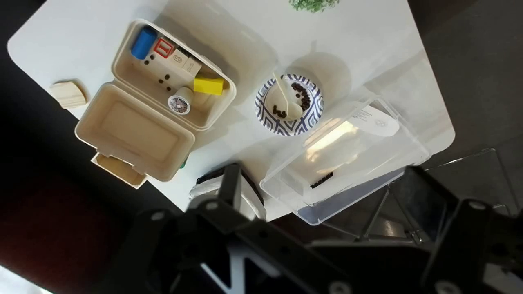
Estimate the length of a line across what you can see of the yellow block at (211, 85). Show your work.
Real size ≈ 6.2 cm
Edges: (194, 84), (223, 86)
Apparent size = √((223 − 194)² + (86 − 84)²) = 29 px
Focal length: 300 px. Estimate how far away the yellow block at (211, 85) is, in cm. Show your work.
Distance = focal length × real size / apparent size = 300 × 6.2 / 29 = 64.1 cm
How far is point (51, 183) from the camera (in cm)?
124.5
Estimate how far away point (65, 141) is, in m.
1.320
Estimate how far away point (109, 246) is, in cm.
129.0
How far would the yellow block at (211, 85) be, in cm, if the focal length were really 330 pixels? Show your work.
Distance = focal length × real size / apparent size = 330 × 6.2 / 29 = 70.6 cm
